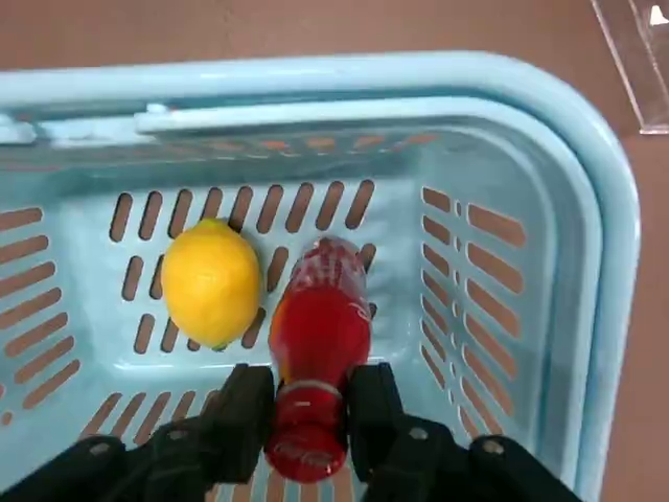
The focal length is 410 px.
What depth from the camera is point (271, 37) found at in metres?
0.263

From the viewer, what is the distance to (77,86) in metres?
0.107

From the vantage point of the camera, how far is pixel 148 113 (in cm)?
11.2

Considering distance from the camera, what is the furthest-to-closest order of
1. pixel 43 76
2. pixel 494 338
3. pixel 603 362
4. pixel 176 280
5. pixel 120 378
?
pixel 120 378 → pixel 176 280 → pixel 494 338 → pixel 603 362 → pixel 43 76

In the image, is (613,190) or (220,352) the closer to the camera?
(613,190)

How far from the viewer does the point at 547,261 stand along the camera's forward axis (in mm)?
139

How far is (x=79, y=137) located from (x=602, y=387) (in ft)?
0.607

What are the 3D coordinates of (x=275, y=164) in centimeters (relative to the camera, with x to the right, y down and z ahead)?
(-4.4, -6.4, 28.5)

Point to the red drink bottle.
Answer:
(316, 334)

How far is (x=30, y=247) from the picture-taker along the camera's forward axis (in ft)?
0.876

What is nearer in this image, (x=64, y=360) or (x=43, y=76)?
(x=43, y=76)

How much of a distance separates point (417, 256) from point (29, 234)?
10.40 inches

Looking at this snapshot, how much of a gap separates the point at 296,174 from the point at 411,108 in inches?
7.17

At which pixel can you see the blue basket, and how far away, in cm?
(585,209), 12.0 cm

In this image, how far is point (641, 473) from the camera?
0.365m

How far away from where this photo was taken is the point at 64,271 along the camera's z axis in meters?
0.291

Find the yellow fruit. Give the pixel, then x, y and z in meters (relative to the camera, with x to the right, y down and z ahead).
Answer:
[212, 282], at (-0.078, 0.017, 0.251)

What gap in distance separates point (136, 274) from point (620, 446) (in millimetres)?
436

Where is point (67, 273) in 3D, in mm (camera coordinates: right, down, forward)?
(-198, 13, 293)

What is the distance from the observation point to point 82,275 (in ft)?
0.990
